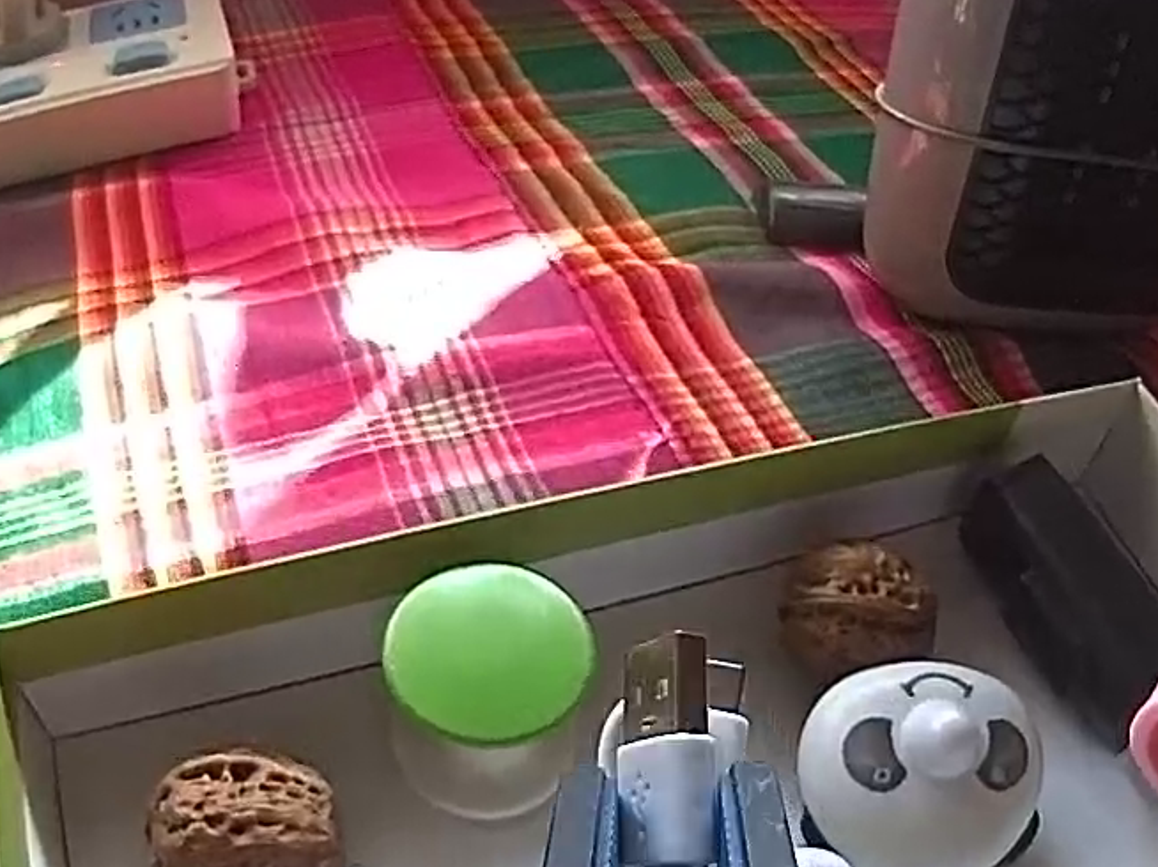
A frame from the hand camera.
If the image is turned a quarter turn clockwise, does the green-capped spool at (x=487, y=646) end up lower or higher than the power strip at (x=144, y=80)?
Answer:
lower
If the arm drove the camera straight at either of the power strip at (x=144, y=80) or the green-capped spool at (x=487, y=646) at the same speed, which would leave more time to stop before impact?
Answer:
the power strip
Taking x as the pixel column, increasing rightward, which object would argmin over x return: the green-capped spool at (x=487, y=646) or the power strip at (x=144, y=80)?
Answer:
the power strip
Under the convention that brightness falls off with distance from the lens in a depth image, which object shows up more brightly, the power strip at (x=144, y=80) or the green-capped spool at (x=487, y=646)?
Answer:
the green-capped spool
